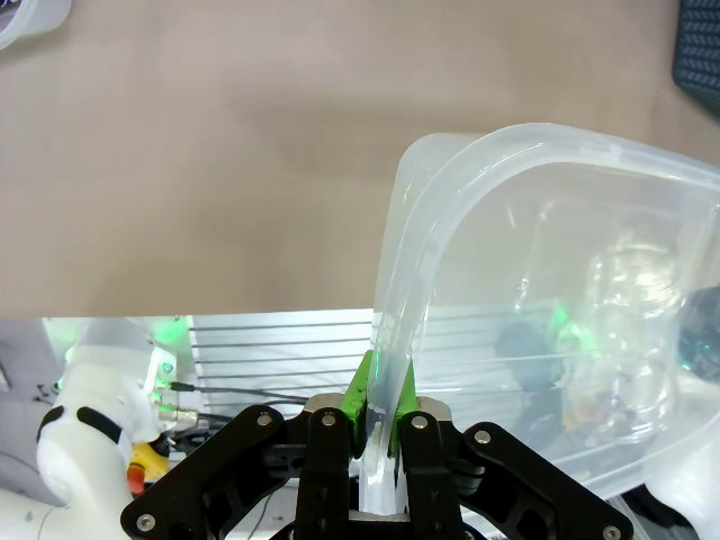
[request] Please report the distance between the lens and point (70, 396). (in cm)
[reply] 37.6
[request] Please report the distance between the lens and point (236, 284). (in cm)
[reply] 37.4
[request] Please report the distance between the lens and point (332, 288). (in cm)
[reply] 39.8
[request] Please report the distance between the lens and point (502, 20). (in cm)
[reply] 30.4
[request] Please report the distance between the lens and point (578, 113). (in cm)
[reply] 35.8
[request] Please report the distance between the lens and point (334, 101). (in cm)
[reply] 31.7
